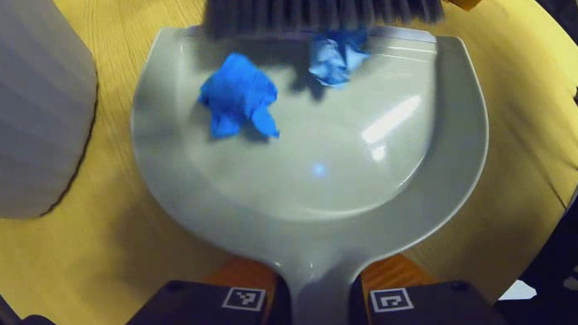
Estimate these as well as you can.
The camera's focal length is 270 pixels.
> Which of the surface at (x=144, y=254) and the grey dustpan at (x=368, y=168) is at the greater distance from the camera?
The surface at (x=144, y=254) is the farther one.
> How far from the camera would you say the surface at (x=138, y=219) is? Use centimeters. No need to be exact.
It's 21 centimeters away.
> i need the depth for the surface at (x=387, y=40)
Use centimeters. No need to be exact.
I'd estimate 15 centimeters.
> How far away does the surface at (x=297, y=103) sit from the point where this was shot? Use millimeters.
I'd say 160 millimeters.
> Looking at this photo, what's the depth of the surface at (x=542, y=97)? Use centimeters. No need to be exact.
That's 19 centimeters.
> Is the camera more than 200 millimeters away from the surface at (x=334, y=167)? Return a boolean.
false
